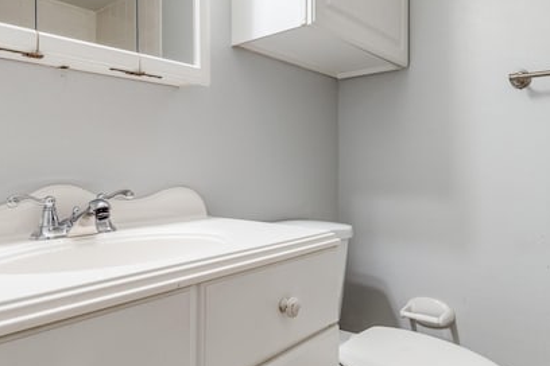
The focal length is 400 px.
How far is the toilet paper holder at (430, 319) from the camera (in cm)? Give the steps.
Edge pixels: (399, 310), (458, 328)
Actual size ~ 21.5 cm
Apparent size = sqrt((458 - 399)**2 + (328 - 310)**2) = 62 px
Distance = focal length * actual size / apparent size = 400 * 21.5 / 62 = 138.7 cm
